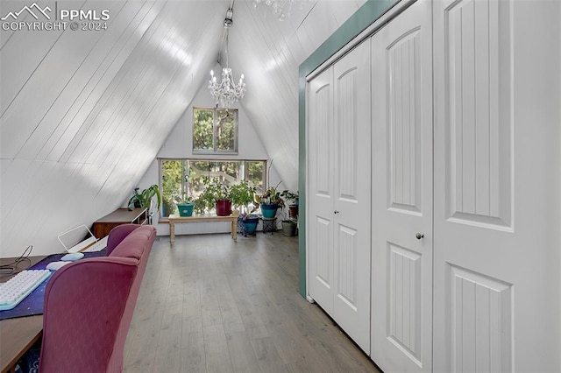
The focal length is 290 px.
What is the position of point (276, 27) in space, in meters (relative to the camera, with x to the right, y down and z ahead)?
(-0.04, -1.57, 2.91)

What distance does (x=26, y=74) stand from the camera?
132 cm

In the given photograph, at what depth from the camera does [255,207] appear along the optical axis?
6.26 meters

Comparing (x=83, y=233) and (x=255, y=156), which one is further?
(x=255, y=156)

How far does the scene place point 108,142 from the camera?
285 centimetres

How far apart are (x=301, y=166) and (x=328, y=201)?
0.57m

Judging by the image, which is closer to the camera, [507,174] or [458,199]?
[507,174]

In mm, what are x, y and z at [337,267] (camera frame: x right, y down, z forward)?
(436, 616, 2238)

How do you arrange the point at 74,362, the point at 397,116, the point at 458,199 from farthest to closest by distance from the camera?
the point at 397,116 > the point at 458,199 > the point at 74,362

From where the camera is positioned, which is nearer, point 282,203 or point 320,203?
point 320,203

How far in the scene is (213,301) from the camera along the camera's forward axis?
107 inches

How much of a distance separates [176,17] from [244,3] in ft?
2.83

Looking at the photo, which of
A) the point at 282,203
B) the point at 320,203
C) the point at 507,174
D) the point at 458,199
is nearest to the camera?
the point at 507,174

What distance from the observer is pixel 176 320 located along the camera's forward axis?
234cm

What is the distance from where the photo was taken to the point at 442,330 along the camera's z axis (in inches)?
51.8

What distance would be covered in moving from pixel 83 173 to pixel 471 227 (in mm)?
3052

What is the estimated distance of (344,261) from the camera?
2.15 metres

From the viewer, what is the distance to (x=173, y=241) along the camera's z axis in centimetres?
514

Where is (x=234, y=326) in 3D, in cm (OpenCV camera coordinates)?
(-35, 107, 226)

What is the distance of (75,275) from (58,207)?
212cm

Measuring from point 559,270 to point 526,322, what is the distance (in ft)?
0.73

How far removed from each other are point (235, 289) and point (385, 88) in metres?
2.34

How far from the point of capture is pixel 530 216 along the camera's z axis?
0.98 meters
